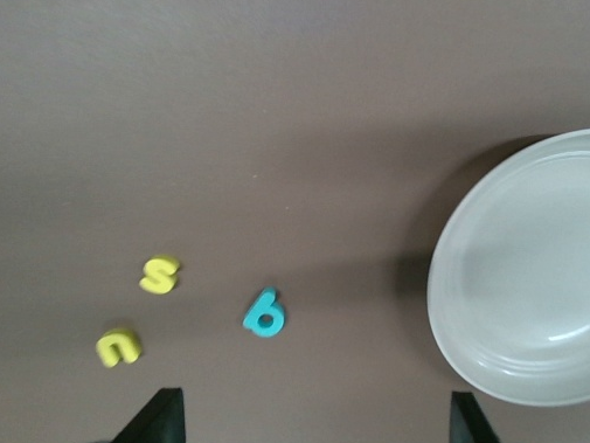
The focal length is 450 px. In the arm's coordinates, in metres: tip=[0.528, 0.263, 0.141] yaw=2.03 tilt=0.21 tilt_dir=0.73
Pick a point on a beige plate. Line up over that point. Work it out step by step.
Beige plate: pixel (575, 264)
Spot straight below the gripper: (319, 257)
Gap right in the picture ≈ 0.176 m
Gap up in the picture ≈ -0.011 m
Picture right, in the arm's axes = (cos(yaw), sin(yaw)) = (cos(2.03), sin(2.03)) = (-0.443, 0.896)
Picture up, in the arm's axes = (-sin(yaw), cos(yaw)) = (-0.896, -0.443)
Move = gap right × picture right + gap up × picture up = 0.176 × (-0.443, 0.896) + (-0.011) × (-0.896, -0.443) = (-0.068, 0.163) m
Goal = tip + move = (0.528, 0.263) + (-0.068, 0.163) = (0.460, 0.426) m
Distance to move = √((-0.068)² + 0.163²) = 0.177 m
Lined up already (within 0.02 m)? 0.177 ≥ 0.02, so no
